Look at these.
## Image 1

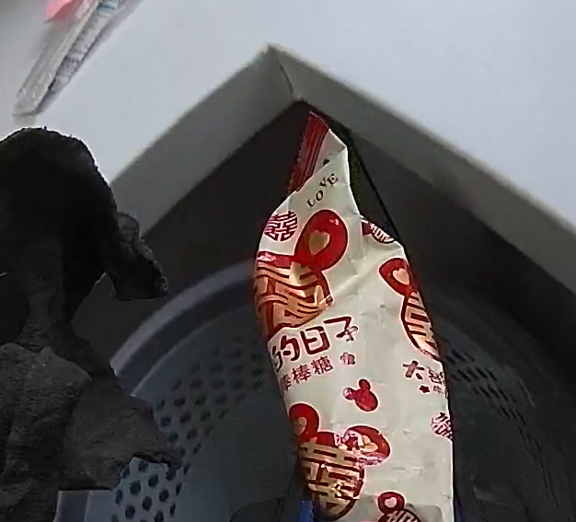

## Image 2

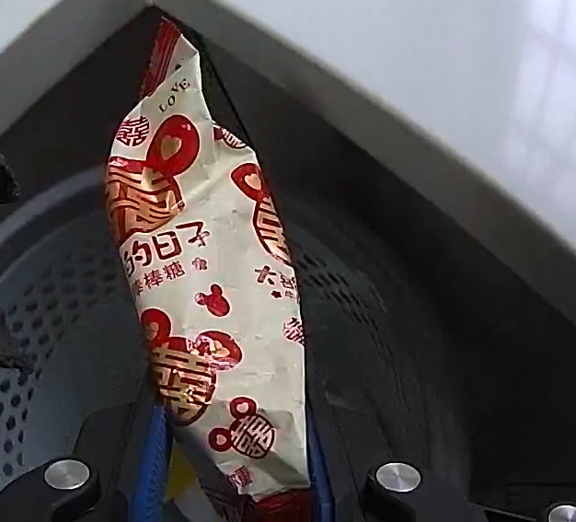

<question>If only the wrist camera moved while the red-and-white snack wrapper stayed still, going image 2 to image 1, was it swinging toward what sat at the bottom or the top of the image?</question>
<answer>the top</answer>
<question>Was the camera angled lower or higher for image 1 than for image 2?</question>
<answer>higher</answer>
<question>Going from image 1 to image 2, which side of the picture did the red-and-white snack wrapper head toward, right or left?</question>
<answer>left</answer>
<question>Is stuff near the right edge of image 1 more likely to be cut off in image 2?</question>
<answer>no</answer>
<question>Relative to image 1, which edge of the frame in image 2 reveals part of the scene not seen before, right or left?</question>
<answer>right</answer>
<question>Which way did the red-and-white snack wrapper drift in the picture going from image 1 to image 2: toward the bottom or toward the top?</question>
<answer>toward the top</answer>
